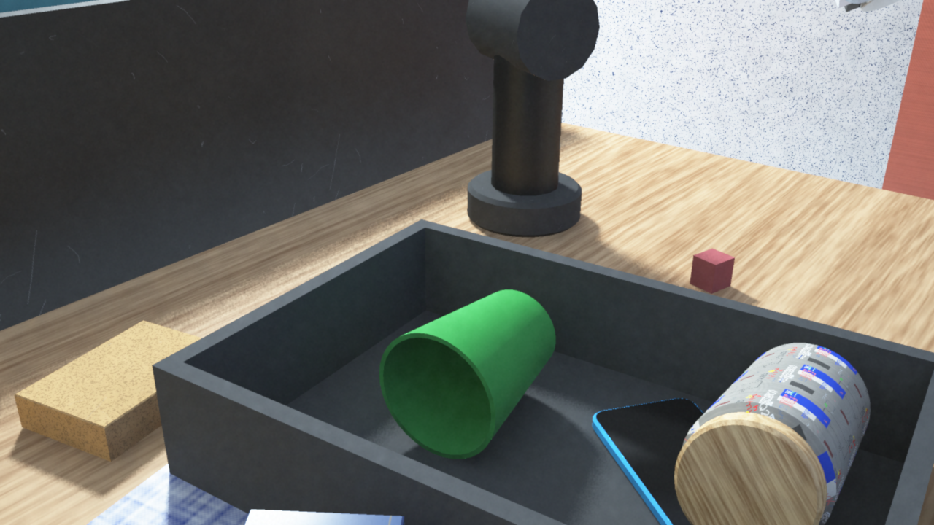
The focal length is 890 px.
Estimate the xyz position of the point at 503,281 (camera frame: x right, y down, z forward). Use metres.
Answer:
(0.027, 0.014, 0.659)

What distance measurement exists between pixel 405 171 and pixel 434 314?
487mm

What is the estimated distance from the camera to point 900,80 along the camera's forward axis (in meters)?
2.882

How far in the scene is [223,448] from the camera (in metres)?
0.488

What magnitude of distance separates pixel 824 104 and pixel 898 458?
2.592 meters

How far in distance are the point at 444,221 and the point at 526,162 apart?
4.19 inches

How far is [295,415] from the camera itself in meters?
0.455

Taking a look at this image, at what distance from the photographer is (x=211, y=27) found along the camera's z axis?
866mm

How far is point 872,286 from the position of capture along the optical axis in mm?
766

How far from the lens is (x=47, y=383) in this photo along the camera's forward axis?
0.569 m

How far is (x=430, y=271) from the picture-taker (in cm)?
69.4

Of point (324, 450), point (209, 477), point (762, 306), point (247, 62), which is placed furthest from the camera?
point (247, 62)

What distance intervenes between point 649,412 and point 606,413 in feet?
0.091

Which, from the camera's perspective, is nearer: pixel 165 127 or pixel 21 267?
pixel 21 267

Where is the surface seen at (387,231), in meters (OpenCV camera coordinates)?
(-0.077, -0.030, 0.866)

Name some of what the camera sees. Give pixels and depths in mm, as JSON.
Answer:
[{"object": "jar", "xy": [775, 442], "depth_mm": 400}, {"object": "cup", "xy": [449, 386], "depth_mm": 582}]

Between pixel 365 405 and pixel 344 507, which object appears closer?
pixel 344 507

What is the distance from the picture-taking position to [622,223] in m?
0.890
